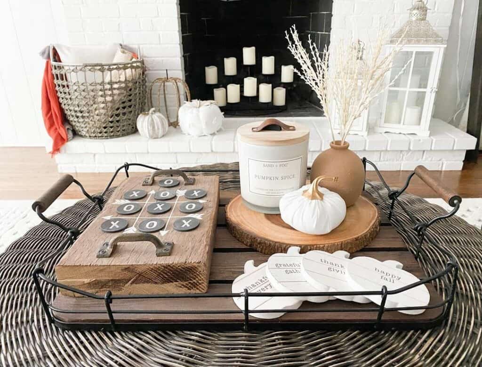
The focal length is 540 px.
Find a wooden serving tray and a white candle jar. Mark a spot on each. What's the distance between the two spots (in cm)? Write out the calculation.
Wooden serving tray: at (223, 281), depth ≈ 78.4 cm
White candle jar: at (271, 162), depth ≈ 86.2 cm
Gap in the image plane ≈ 18.9 cm
Depth gap = 86.2 − 78.4 = 7.8 cm
Total distance = √(gap in the image plane² + depth gap²) = √(18.9² + 7.8²) = 20.4 cm
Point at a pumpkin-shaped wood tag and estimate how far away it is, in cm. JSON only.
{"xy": [389, 278], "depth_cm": 75.3}
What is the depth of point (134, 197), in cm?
90.6
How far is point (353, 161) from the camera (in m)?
0.90
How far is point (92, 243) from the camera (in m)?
0.78
